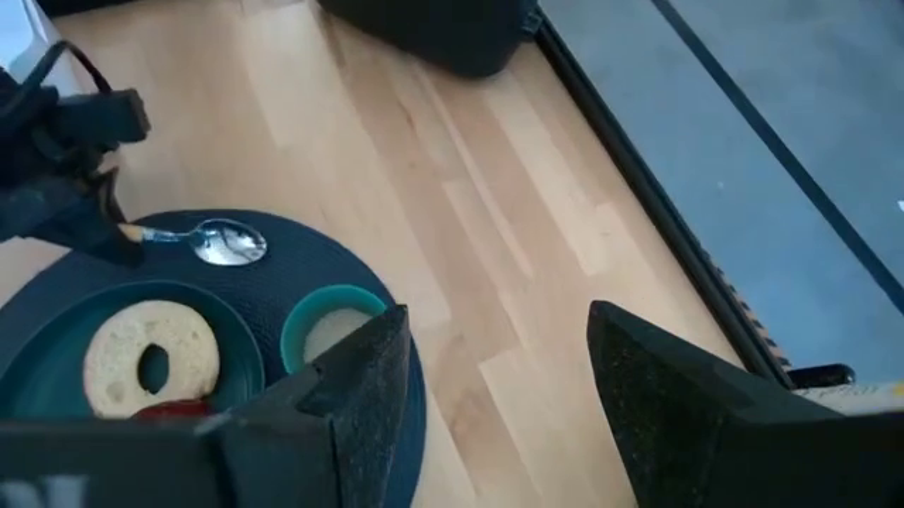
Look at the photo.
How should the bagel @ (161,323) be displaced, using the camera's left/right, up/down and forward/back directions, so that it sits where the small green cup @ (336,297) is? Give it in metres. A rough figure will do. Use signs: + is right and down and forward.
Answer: (0.16, -0.03, -0.04)
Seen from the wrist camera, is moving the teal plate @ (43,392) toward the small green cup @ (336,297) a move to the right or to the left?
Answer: right
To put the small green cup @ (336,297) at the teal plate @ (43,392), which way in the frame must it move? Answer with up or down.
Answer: down
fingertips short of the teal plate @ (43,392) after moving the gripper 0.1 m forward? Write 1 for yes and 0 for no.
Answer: 1
